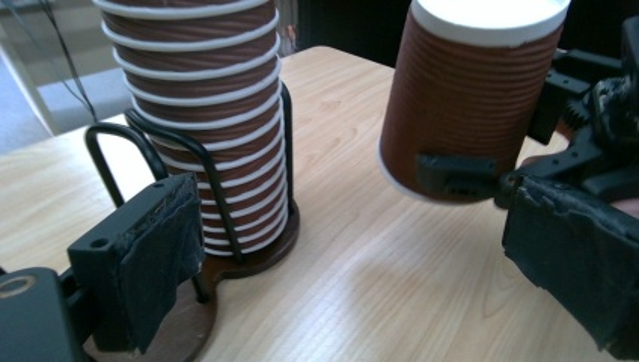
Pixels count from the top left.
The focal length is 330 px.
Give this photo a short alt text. Brown paper cups on a wooden table
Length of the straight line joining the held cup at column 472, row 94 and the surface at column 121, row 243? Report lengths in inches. 6.0
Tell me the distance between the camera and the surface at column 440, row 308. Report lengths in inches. 9.4
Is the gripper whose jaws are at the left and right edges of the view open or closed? Open
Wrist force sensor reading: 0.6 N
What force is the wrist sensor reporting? The wrist sensor is reporting 0.6 N.
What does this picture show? A stack of brown cups with white rims sits in a dark wire rack on a light wood table, while another brown cup is held upside down by a black gripper at the right.
